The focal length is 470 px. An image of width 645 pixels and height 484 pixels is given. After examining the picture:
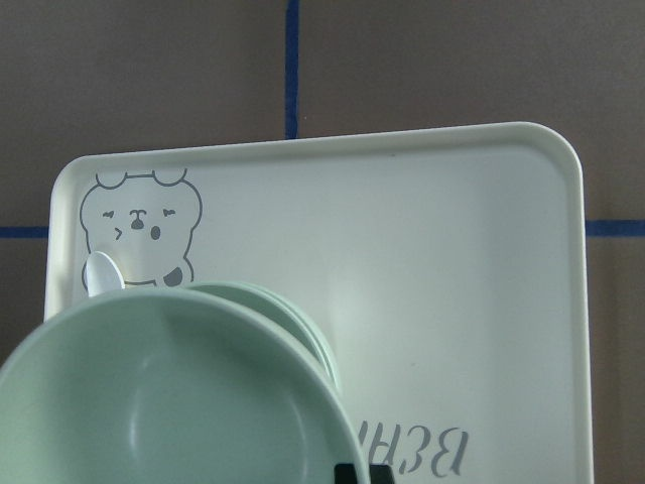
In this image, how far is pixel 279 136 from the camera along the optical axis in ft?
1.083

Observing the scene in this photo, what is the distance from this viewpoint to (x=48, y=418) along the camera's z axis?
18.6cm

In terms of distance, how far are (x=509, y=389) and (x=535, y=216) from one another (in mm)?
102

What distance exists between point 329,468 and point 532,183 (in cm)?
19.5

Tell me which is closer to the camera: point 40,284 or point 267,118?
point 267,118

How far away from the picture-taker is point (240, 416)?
0.641 ft

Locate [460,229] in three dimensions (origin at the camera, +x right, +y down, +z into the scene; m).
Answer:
(0.084, -0.007, 0.286)

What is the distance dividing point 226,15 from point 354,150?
0.493ft

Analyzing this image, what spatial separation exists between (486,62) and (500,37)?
17 mm

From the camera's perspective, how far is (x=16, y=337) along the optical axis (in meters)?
0.387

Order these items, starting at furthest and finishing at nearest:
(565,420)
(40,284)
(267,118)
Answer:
(40,284) > (267,118) > (565,420)

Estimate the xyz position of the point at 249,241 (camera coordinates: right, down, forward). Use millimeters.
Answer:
(-52, 1, 329)

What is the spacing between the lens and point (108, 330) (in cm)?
18.5

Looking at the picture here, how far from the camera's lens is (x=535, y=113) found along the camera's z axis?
280mm

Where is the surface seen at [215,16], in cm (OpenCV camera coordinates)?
(-8.3, -17.0, 35.4)

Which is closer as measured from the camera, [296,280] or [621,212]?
[621,212]

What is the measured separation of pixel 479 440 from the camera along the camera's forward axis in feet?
0.896

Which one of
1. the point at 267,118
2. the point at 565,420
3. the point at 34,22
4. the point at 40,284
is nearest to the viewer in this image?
the point at 565,420

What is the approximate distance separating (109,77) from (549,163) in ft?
1.108

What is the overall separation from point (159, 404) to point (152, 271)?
6.76 inches

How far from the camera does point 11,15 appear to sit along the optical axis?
16.59 inches

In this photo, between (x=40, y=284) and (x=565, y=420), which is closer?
(x=565, y=420)

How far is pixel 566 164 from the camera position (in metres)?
0.270
